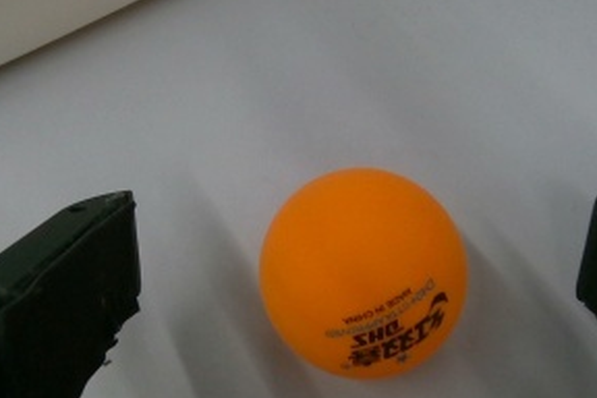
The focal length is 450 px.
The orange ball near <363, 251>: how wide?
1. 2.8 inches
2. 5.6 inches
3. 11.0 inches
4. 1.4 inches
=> 4
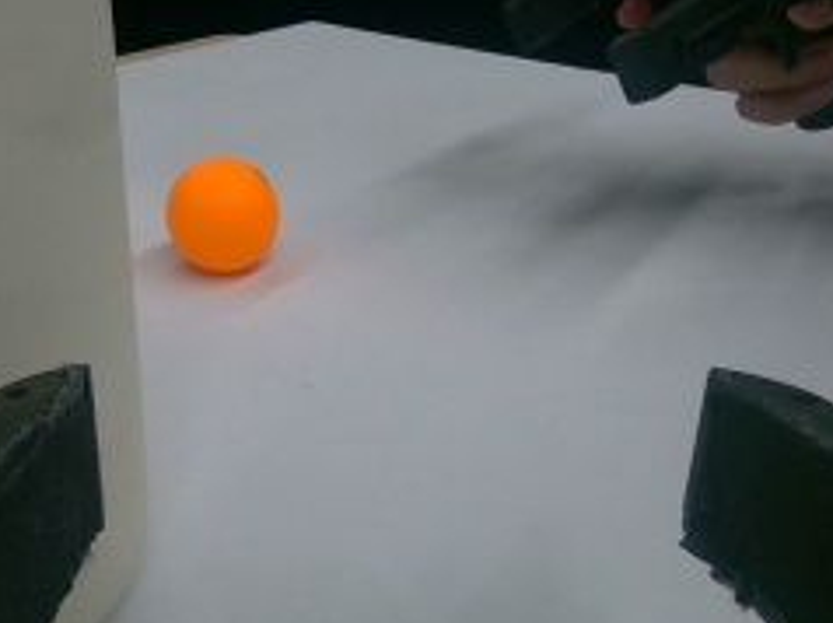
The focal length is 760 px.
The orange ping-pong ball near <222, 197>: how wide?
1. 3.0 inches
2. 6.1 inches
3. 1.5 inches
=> 3
